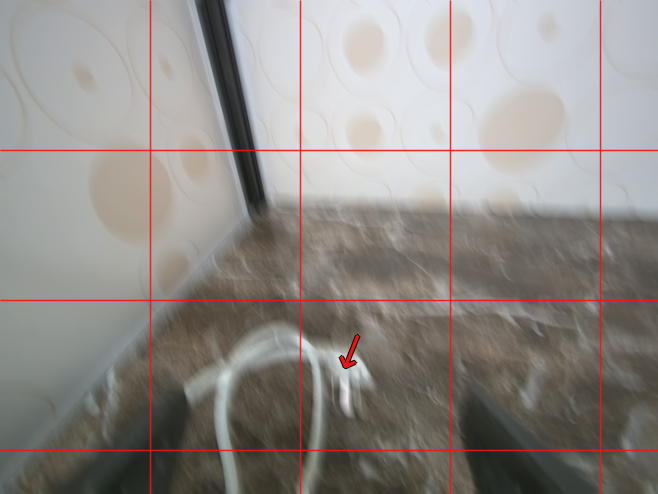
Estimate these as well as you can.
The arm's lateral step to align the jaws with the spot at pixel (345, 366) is 1.5 cm right.
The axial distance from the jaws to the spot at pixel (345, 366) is 7.8 cm.
